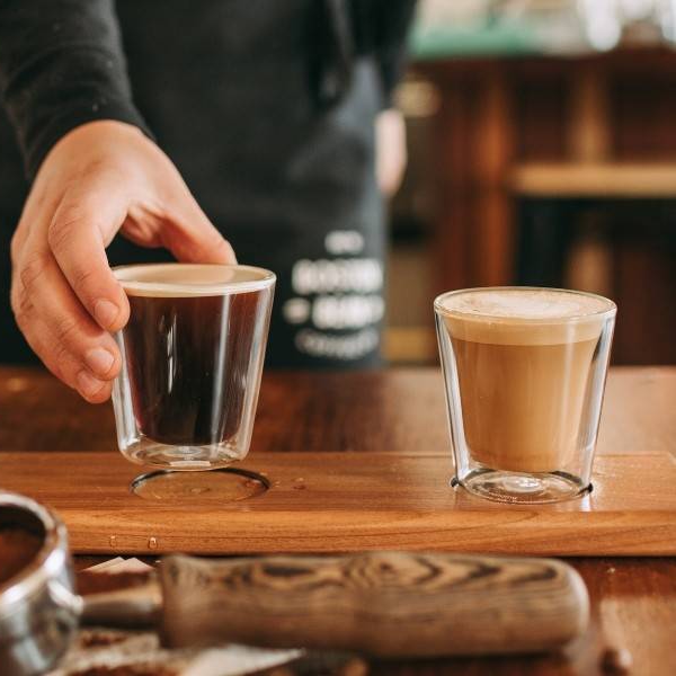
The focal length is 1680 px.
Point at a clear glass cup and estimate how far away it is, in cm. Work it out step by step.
Pixel: (524, 388)
Endpoints: (522, 286), (526, 503)
Apparent size = √((526 - 522)² + (503 - 286)²) = 217 px
Actual size ≈ 8.4 cm
Depth = focal length · actual size / apparent size = 1680 · 8.4 / 217 = 65.0 cm
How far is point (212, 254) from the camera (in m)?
0.729
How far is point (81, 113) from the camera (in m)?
0.770
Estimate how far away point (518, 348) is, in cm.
64.0
